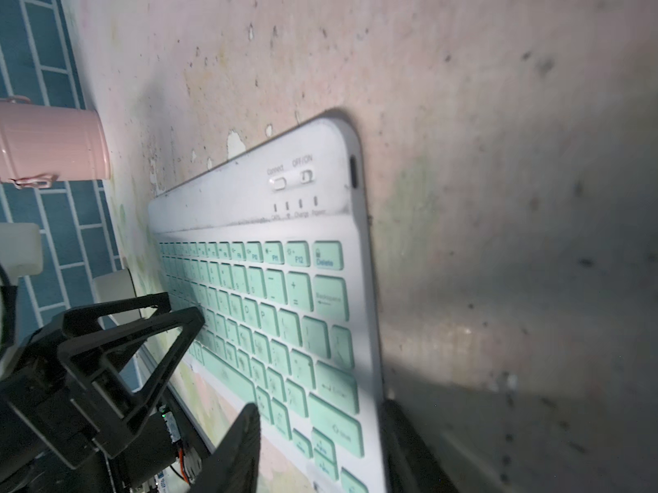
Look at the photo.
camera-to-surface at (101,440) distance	15 centimetres.
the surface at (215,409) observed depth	23 centimetres.
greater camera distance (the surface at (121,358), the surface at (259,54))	The surface at (121,358).
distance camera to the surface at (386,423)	8 centimetres.
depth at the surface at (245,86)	12 centimetres.
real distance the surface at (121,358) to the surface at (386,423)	21 centimetres.
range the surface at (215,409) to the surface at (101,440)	10 centimetres.
